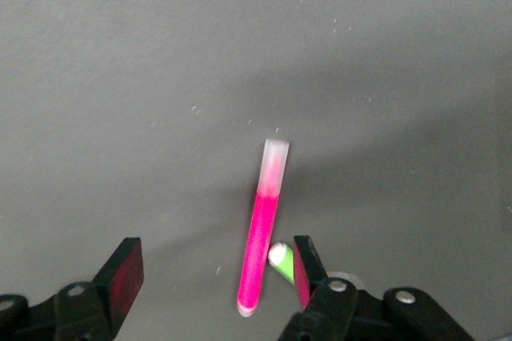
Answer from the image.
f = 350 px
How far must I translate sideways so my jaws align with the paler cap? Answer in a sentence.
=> The off-center distance of the paler cap from the gripper centerline is 32 mm right.
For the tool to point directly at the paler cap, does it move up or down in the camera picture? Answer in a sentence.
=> In the wrist camera image, pointing straight at the paler cap requires the gripper to move up.
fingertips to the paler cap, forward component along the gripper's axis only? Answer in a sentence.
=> The approach depth from the fingertips to the paler cap is about 70 mm.
